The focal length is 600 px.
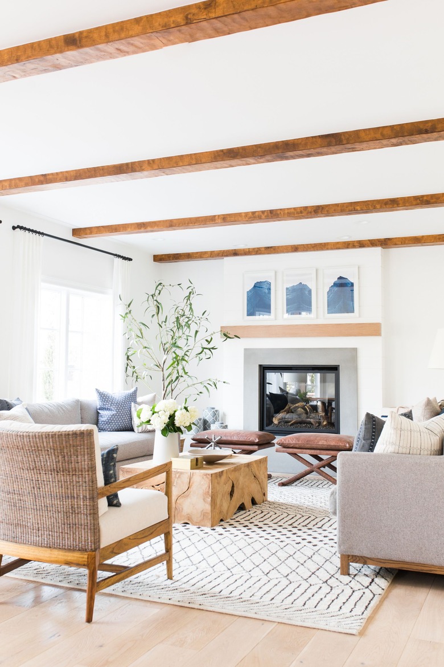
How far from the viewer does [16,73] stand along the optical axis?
286cm

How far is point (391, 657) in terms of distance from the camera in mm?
2312

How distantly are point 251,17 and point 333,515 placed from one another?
2.85m

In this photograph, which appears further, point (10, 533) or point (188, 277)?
point (188, 277)

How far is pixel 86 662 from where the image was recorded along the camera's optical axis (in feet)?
7.35

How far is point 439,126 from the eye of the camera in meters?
3.59

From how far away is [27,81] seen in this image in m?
3.22

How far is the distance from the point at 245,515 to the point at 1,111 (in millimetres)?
3233

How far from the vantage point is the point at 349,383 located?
22.9 feet

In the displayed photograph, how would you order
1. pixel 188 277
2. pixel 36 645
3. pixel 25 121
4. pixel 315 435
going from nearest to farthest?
pixel 36 645, pixel 25 121, pixel 315 435, pixel 188 277

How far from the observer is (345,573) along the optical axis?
322cm

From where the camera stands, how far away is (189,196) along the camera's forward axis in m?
5.36

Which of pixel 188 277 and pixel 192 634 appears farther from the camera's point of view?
pixel 188 277

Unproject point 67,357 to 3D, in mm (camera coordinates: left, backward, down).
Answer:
(1708, -6629, 267)

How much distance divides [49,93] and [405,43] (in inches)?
74.9

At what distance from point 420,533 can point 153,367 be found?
5.33m

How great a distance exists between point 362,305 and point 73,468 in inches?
196

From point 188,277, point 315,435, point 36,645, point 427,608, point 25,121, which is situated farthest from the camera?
point 188,277

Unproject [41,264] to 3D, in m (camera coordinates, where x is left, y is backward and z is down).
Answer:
(1.81, -6.02, -0.69)

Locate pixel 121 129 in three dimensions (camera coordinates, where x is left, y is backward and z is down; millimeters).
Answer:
(642, -3834, -1304)

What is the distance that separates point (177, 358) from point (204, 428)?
44.9 inches

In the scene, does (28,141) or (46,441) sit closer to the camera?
(46,441)

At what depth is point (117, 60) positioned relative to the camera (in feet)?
9.81
